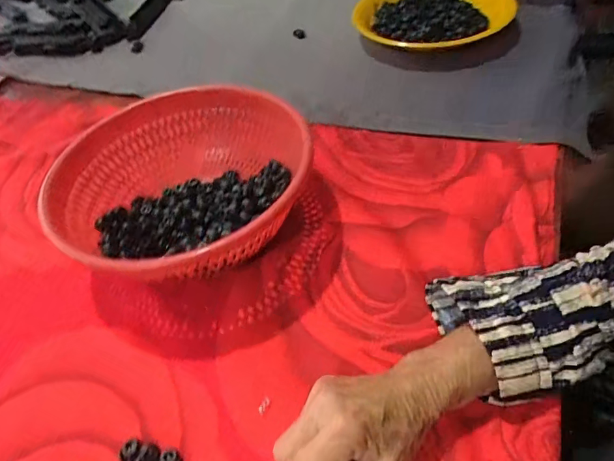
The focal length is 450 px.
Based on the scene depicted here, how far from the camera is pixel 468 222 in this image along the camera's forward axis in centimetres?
46.3

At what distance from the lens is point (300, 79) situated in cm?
85.3

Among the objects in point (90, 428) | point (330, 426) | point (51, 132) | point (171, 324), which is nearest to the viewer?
point (330, 426)

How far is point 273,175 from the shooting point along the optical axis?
0.49m

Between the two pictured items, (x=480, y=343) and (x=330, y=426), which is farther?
(x=480, y=343)

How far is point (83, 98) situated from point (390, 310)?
1.876 feet

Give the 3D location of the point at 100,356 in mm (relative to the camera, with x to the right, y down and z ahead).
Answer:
(-188, 115, 407)

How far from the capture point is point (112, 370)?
394mm

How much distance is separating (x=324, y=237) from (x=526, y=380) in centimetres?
22.7

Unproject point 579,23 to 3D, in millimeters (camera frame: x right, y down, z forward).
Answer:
(395, -300, 648)

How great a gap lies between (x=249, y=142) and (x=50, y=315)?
0.28 meters

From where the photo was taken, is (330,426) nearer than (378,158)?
Yes

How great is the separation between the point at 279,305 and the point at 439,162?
253 mm

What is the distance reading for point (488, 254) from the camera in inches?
16.90

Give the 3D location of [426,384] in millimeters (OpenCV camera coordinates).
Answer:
(82, 106, 306)

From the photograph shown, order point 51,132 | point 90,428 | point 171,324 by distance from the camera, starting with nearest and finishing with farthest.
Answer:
point 90,428
point 171,324
point 51,132

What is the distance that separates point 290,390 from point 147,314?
0.16m

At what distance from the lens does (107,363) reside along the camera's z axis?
400 millimetres

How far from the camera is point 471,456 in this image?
1.021 feet

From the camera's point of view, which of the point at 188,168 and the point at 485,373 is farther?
the point at 188,168

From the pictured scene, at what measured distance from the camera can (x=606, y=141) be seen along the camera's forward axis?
75.9 centimetres

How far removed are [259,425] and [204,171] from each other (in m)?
0.32

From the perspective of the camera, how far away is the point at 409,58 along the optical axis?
68.2 cm
